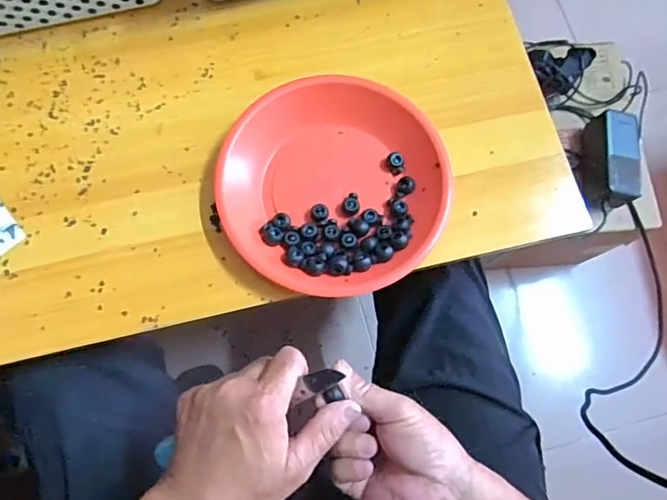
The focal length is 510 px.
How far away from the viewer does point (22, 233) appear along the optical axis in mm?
440

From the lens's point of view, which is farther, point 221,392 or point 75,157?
point 75,157

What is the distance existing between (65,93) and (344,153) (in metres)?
0.27

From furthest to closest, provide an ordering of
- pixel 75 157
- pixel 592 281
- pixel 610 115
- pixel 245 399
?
pixel 592 281
pixel 610 115
pixel 75 157
pixel 245 399

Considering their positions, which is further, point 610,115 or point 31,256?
point 610,115

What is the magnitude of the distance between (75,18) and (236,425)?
0.41m

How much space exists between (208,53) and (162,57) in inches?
1.71

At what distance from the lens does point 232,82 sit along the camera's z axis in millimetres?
481

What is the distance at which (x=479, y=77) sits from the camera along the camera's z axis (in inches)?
19.01

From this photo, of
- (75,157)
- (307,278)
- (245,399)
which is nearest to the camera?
(245,399)

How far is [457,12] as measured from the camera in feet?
1.69

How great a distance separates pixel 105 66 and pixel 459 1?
0.36 meters

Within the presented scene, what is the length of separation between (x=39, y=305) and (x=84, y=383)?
7.5cm

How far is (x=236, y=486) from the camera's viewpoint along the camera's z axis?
12.87 inches

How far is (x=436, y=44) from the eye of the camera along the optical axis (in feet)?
1.63

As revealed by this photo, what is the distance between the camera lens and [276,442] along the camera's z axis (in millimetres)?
336

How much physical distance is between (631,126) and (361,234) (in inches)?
19.88

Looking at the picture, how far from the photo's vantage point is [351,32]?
1.632 ft

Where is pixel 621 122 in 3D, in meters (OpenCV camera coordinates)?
(0.402, -0.177, 0.710)

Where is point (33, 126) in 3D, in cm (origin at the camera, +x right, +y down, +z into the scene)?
(-27.5, -11.3, 46.6)

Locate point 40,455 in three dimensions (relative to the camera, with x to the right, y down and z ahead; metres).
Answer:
(-0.243, 0.171, 0.423)

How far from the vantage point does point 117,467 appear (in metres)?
0.42

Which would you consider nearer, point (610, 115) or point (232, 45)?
point (232, 45)
